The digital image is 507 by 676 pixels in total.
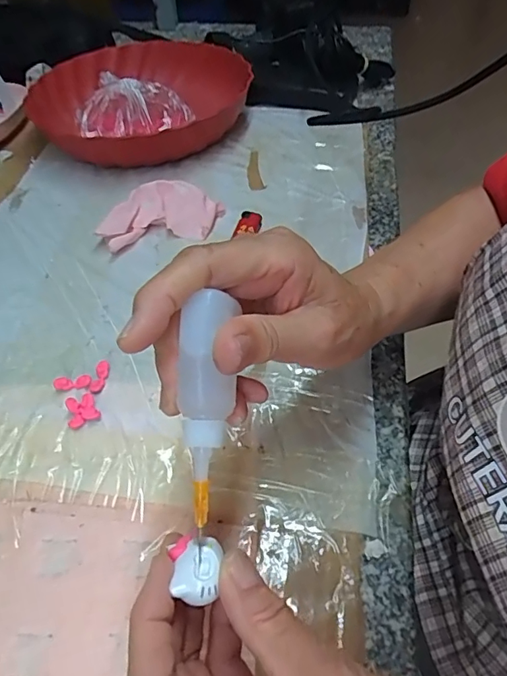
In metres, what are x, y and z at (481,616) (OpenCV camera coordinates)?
(0.120, 0.146, 0.252)

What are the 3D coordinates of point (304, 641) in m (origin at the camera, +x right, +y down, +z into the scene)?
(0.017, 0.104, 0.165)

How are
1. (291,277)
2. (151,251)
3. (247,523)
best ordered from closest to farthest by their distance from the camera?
(291,277), (247,523), (151,251)

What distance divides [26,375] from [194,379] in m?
0.205

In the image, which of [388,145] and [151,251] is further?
[388,145]

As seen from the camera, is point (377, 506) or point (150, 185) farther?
point (150, 185)

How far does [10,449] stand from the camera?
300 mm

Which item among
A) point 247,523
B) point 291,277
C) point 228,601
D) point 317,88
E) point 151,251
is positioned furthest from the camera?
point 317,88

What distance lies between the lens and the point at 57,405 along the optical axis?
31.8 cm

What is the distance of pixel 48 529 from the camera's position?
269 millimetres

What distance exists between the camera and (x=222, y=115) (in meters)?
0.493

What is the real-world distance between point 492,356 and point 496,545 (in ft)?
0.268

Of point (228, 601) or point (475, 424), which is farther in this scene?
point (475, 424)

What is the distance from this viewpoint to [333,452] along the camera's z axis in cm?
29.4

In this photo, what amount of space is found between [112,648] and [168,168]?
42.6 cm

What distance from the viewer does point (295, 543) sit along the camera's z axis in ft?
0.855

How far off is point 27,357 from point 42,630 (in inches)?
7.19

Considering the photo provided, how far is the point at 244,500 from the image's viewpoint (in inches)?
10.75

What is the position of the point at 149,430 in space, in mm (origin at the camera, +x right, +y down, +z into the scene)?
(-66, 58, 305)

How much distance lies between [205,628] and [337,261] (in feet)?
0.976

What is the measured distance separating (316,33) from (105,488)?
58.9 cm

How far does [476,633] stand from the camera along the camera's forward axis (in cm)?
25.1

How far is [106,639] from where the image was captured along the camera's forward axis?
0.233 m
